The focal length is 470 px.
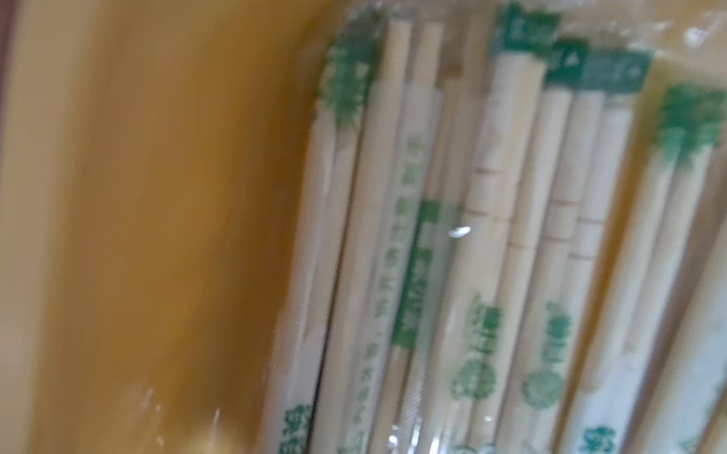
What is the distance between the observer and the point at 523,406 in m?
0.098

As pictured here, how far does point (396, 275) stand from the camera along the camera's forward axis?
9.4cm

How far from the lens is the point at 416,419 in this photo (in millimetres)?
97

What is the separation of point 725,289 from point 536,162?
0.143 ft

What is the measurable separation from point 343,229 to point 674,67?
0.061 m

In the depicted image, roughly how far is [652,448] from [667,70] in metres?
0.069

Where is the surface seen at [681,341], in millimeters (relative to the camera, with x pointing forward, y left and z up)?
(106, -61, -22)

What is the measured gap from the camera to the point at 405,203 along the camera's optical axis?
0.093 meters

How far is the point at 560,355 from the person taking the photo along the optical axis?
0.324 feet

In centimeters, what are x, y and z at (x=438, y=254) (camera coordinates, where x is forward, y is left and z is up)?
(9.5, -1.3, -0.6)

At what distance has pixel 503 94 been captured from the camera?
0.301 feet

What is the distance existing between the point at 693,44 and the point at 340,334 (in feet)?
0.248

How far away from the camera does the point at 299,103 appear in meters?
0.093

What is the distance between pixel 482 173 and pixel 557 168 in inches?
0.52

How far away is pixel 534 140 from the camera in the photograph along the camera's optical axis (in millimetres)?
94

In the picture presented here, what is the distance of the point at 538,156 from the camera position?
0.095m

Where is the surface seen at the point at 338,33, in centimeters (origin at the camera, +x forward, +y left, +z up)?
(9.1, 0.6, 3.2)

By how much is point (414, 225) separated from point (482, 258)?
0.014 metres
